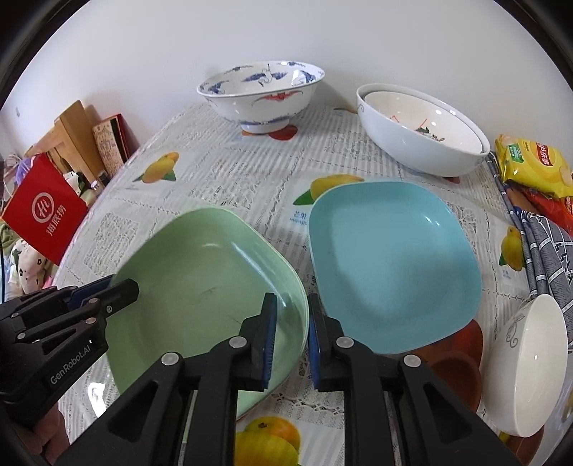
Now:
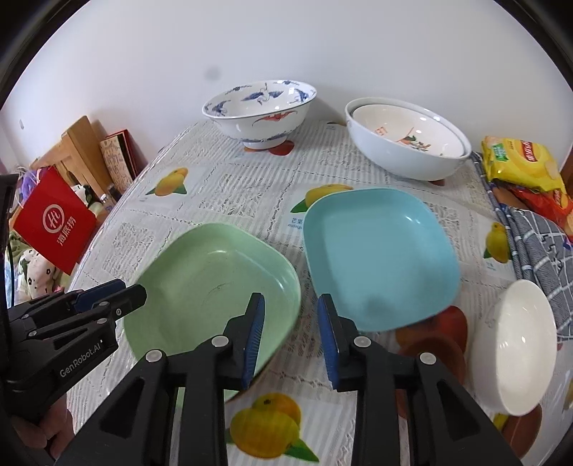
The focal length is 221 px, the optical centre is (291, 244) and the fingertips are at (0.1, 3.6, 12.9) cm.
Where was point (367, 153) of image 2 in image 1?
[381, 141]
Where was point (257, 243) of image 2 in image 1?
[255, 237]
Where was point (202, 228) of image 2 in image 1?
[193, 214]
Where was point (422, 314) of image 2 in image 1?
[442, 329]
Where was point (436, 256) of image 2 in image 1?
[456, 262]
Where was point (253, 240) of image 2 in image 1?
[250, 233]
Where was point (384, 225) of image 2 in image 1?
[399, 223]
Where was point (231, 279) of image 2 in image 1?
[224, 281]
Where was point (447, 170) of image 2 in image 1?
[466, 167]
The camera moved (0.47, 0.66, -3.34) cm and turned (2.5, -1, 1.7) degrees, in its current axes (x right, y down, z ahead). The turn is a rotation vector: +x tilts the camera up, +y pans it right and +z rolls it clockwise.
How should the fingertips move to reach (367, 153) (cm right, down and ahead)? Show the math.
In image 1: (381, 141)
Lens distortion: too large to triangulate
Depth ≈ 25.8 cm
Right of the camera ≈ 10.0 cm
Down from the camera ≈ -11.8 cm
Offset = (right, down, depth) − fingertips = (10.0, -11.8, 25.8) − (0.1, 3.6, 12.9) = (9.9, -15.4, 12.9) cm
Between the fingers? no
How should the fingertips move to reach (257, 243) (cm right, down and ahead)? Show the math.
In image 1: (255, 237)
Lens distortion: small
With the camera's turn undone = (255, 237) rotated by (-2.5, 1, -1.7) degrees = (259, 248)
Shift in y = 248 − 243 = 5 px, too small to triangulate
Depth ≈ 19.1 cm
Right of the camera = (x − centre x) × depth / focal length = (257 − 291) × 19.1 / 221 = -2.9 cm
Down from the camera = (y − centre y) × depth / focal length = (243 − 244) × 19.1 / 221 = -0.1 cm
Offset = (right, down, depth) − fingertips = (-2.9, -0.1, 19.1) − (0.1, 3.6, 12.9) = (-3.0, -3.7, 6.2) cm
Between the fingers? no
